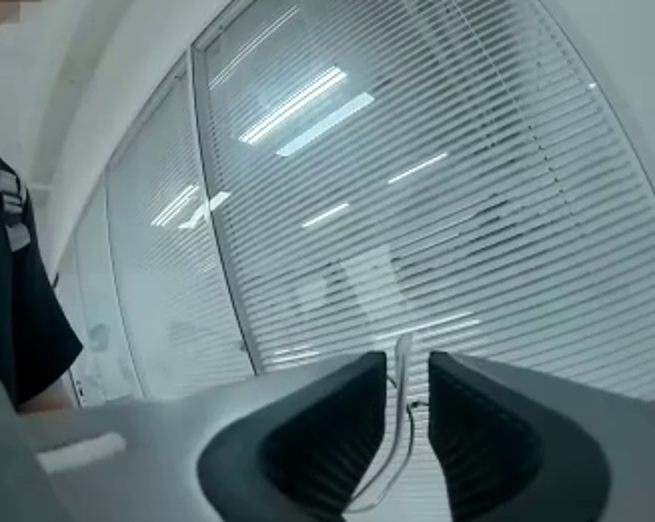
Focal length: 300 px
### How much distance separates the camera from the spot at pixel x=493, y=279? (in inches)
19.2

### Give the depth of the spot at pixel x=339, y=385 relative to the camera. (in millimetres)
88

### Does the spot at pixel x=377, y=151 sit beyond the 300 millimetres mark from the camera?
yes

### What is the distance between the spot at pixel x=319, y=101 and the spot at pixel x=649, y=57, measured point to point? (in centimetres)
72.5

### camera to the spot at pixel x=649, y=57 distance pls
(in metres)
0.230

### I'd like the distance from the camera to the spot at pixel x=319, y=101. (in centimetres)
71.1

